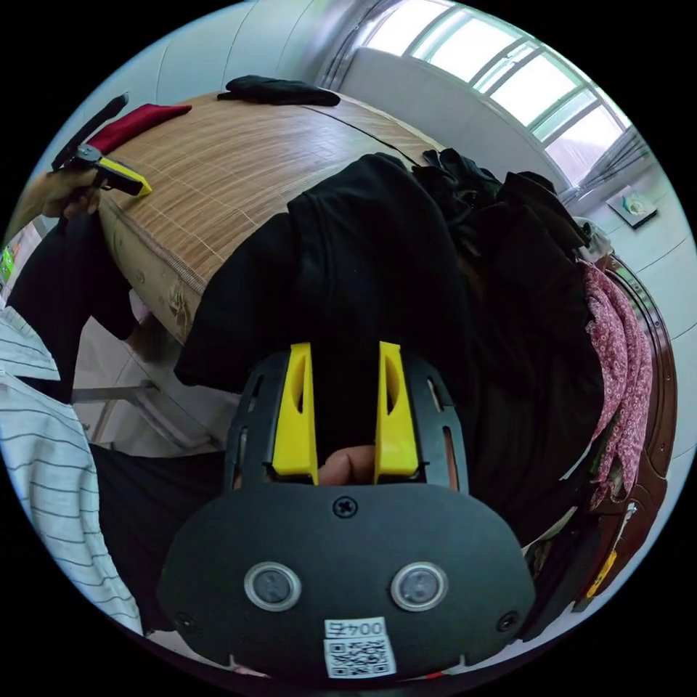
Measured from the camera, is the spot at (456, 223) farther than the spot at (362, 520)? Yes or no?

Yes

What's the camera depth reading for the spot at (343, 498)? Roughly is fine.

Somewhere near 5 cm.

Please tell me the depth of the spot at (422, 506) as seen from the camera. Roughly is fine.

The spot at (422, 506) sits about 4 cm away.

